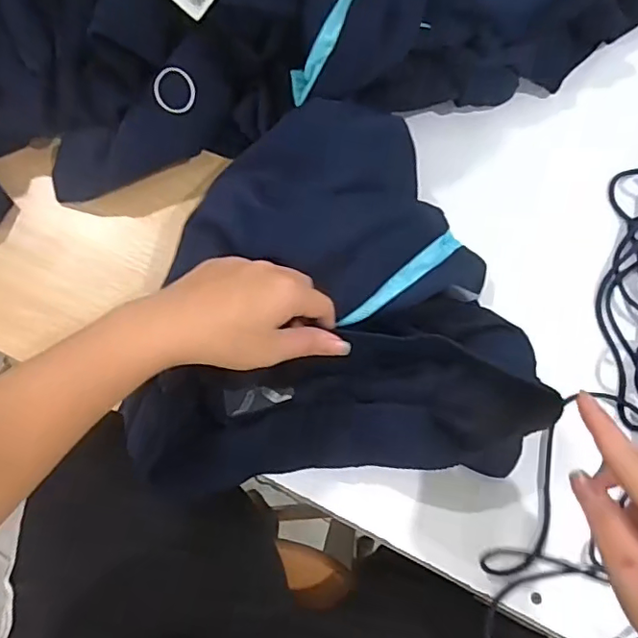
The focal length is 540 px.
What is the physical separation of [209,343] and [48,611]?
0.272m

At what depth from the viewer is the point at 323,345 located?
372 millimetres

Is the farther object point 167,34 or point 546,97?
point 546,97

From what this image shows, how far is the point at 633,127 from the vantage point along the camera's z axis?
52.4 centimetres

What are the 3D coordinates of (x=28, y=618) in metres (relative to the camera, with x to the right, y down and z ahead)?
(-0.225, 0.232, 0.421)

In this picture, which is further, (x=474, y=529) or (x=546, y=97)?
(x=546, y=97)

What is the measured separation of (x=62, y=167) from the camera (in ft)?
1.581

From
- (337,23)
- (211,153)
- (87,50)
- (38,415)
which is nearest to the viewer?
(38,415)

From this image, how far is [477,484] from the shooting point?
0.430 meters

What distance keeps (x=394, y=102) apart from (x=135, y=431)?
1.143 ft

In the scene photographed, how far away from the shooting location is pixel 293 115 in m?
0.442

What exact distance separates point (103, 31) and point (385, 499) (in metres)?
0.432

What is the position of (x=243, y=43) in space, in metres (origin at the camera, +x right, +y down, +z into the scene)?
(-0.063, -0.228, 0.450)

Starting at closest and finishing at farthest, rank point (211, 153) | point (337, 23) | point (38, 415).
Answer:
point (38, 415) < point (337, 23) < point (211, 153)

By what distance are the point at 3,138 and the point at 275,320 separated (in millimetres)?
321

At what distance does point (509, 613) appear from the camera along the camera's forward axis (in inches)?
16.08

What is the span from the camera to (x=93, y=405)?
0.980ft

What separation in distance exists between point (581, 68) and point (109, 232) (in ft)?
1.577

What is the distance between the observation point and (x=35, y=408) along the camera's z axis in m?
0.269

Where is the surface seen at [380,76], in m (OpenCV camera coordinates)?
(0.051, -0.202, 0.452)

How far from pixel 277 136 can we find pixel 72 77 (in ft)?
0.591

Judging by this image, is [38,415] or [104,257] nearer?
[38,415]

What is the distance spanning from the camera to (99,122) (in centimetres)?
46.5
